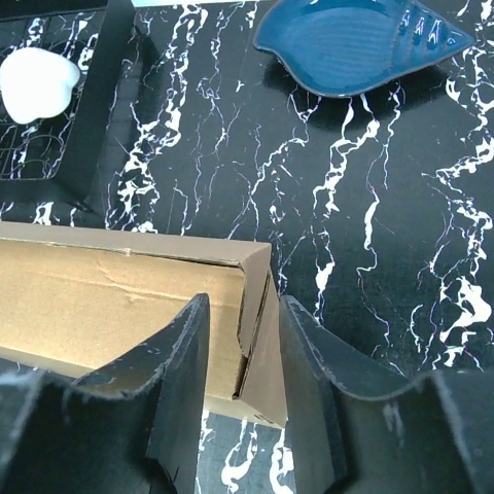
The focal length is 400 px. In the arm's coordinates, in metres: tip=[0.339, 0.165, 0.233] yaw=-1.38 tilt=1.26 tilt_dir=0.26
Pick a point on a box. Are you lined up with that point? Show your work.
Box: pixel (60, 298)
Where the gripper would land, going straight down: (303, 366)
Error right in the image ~ -0.101 m
Error up in the image ~ 0.016 m
Image right, in the arm's axes = (cos(yaw), sin(yaw)) = (cos(-1.38), sin(-1.38)) = (0.190, -0.982)
Image up, in the arm's axes = (-sin(yaw), cos(yaw)) = (0.982, 0.190)
Move = error right * image right + error up * image up = -0.101 * (0.190, -0.982) + 0.016 * (0.982, 0.190) = (-0.003, 0.102) m
New position = tip + move = (0.339, 0.165) + (-0.003, 0.102) = (0.336, 0.267) m
Distance to move = sqrt((-0.003)**2 + 0.102**2) = 0.102 m
Lined up (within 0.02 m)? 0.102 >= 0.02, so no
